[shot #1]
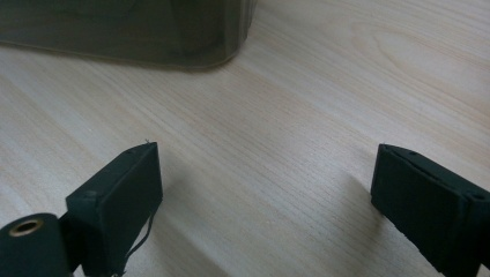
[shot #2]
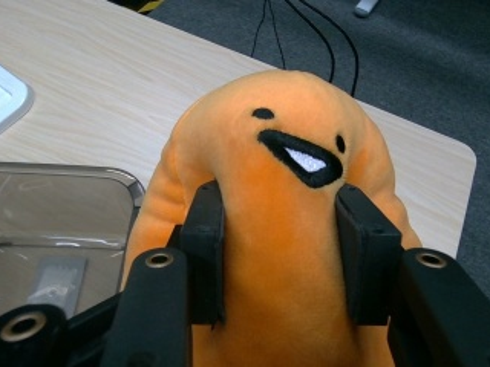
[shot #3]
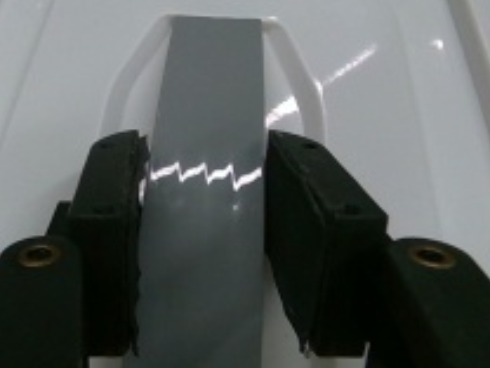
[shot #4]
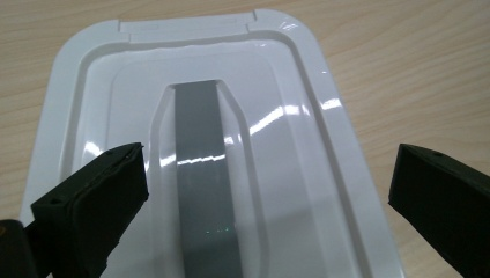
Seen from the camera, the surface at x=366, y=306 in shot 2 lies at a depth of 76 millimeters.
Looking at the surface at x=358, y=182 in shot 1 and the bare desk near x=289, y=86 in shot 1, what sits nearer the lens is the surface at x=358, y=182 in shot 1.
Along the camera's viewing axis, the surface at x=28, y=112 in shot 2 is 459 millimeters out.
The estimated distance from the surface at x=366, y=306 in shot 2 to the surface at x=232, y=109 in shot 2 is 58 millimeters.
